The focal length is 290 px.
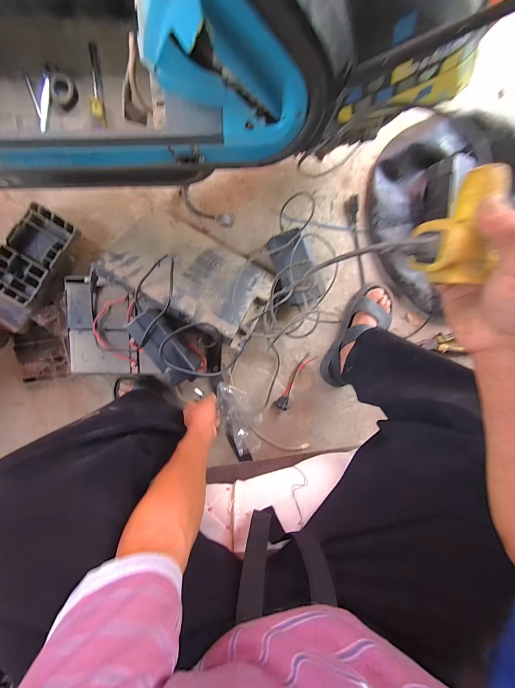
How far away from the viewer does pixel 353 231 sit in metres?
0.738

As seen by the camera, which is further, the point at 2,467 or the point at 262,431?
the point at 262,431

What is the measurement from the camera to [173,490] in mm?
405

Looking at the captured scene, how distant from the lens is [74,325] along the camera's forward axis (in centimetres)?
63.1

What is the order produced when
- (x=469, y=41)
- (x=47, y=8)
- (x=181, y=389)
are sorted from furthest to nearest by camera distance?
(x=181, y=389) > (x=47, y=8) > (x=469, y=41)

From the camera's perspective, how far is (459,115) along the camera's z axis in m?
0.673

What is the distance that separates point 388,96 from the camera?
415 millimetres

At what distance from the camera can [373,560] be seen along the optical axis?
1.150ft

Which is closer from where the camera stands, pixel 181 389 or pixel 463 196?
pixel 463 196

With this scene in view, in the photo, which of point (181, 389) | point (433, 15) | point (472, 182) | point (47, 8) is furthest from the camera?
point (181, 389)

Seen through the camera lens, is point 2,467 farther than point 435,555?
Yes

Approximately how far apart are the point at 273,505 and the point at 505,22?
4.029 feet

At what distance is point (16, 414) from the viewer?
74.4 cm

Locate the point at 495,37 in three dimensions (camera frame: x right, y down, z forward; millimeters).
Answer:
(595, -764, 713)

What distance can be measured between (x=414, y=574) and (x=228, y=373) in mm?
539

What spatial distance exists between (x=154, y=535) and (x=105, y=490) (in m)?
0.111

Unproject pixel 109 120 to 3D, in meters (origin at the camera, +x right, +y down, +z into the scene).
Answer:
(-0.277, -0.417, 0.534)

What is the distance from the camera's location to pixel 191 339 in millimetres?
646

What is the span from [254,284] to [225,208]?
213 millimetres

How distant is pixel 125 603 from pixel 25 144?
59.8cm

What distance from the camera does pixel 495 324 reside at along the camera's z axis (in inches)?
9.01

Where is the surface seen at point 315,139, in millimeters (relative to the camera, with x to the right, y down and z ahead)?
(90, -315, 441)

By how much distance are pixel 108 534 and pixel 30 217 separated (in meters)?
0.683
